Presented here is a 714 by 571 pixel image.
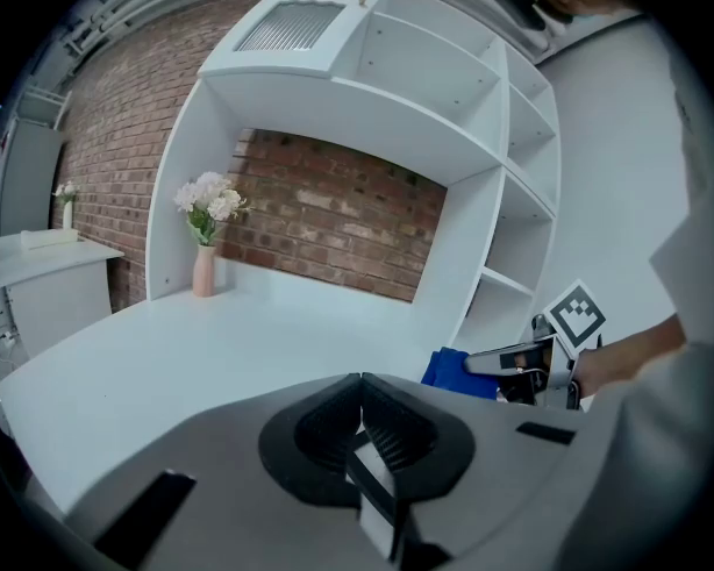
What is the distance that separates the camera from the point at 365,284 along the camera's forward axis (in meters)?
0.636

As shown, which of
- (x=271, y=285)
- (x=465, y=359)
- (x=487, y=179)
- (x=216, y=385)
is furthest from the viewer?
(x=271, y=285)

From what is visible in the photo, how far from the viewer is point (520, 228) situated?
0.457 m

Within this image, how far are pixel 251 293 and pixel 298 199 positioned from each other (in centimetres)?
33.6

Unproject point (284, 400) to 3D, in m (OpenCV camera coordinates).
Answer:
(-0.033, 0.053, 0.069)

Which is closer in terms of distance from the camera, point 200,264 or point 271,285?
point 200,264

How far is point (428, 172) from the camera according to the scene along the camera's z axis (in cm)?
46.3

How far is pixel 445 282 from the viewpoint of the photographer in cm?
44.1

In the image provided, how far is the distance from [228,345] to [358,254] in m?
0.468

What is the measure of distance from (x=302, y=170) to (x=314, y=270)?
34.1 centimetres

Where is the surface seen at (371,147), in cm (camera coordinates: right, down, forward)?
(4.0, -39.0, 42.1)

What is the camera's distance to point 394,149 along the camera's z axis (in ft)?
1.317

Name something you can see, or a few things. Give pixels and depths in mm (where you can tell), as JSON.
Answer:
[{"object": "counter", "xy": [159, 359]}, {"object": "slim pink vase", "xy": [202, 273], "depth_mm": 358}, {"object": "brick wall", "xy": [334, 220], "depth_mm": 565}]

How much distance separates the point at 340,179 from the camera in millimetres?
533

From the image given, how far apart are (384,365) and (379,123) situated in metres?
0.532

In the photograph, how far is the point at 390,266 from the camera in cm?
63.3

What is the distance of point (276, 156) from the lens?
483mm

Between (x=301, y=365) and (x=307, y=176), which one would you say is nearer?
(x=301, y=365)
